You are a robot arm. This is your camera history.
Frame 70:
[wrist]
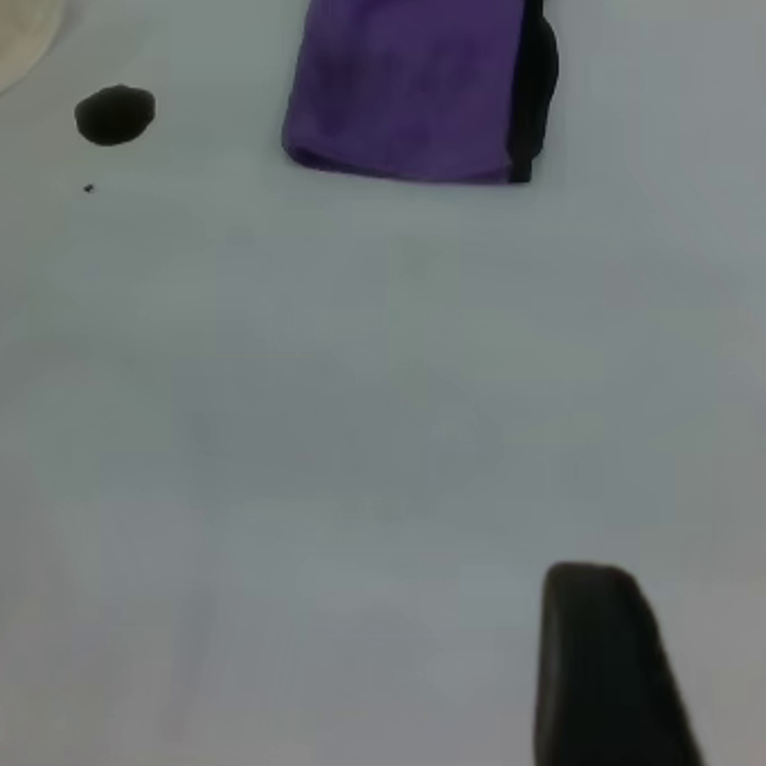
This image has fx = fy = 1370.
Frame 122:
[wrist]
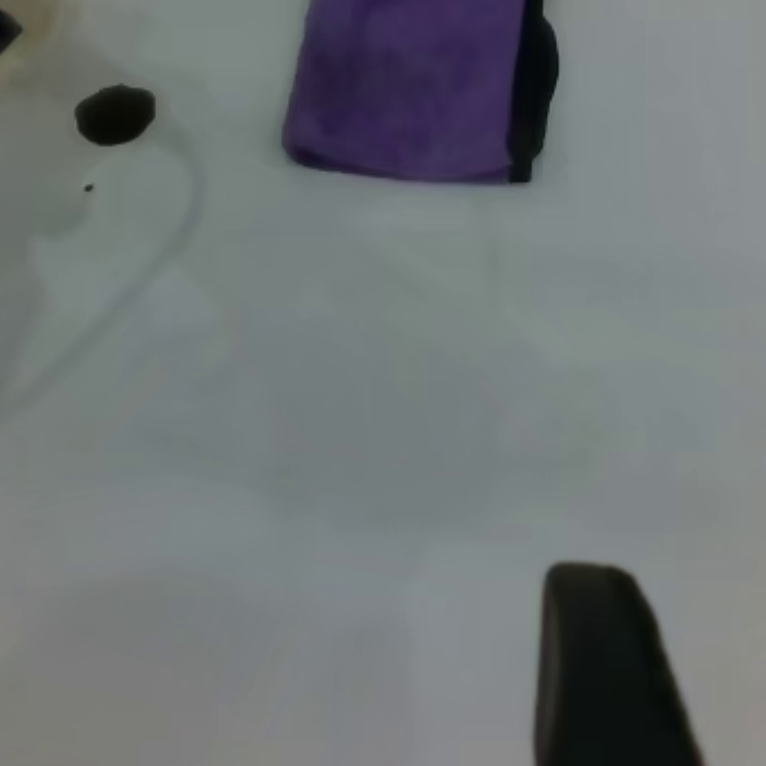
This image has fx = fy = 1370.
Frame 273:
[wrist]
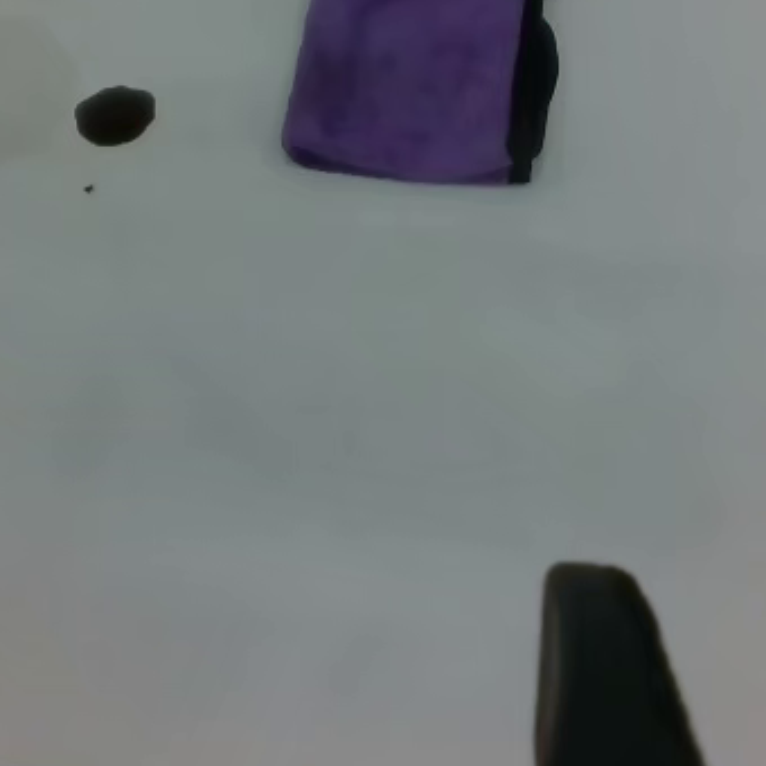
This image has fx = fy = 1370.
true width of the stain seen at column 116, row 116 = 4 centimetres
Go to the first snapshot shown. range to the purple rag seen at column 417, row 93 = 59 centimetres
